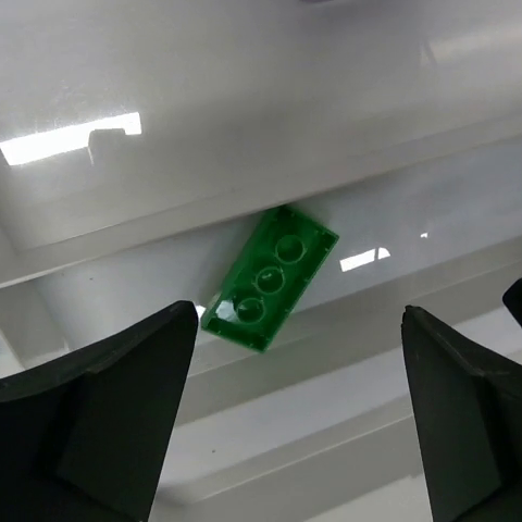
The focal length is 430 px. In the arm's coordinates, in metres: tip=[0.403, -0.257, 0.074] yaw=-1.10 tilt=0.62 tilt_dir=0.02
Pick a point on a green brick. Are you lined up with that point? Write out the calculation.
Green brick: pixel (288, 245)
Where the gripper would land if lowered vertically: (272, 275)
Offset right in the picture ≈ 0.008 m
Offset up in the picture ≈ 0.013 m
Picture right, in the arm's axes = (cos(yaw), sin(yaw)) = (cos(-1.10), sin(-1.10)) = (0.454, -0.891)
Picture up, in the arm's axes = (-sin(yaw), cos(yaw)) = (0.891, 0.454)
Move = offset right × picture right + offset up × picture up = 0.008 × (0.454, -0.891) + 0.013 × (0.891, 0.454) = (0.015, -0.001) m
Target = tip + move = (0.403, -0.257) + (0.015, -0.001) = (0.418, -0.258) m
Distance to move = √(0.015² + (-0.001)²) = 0.015 m
Lined up (within 0.02 m)? 0.015 < 0.02, so yes
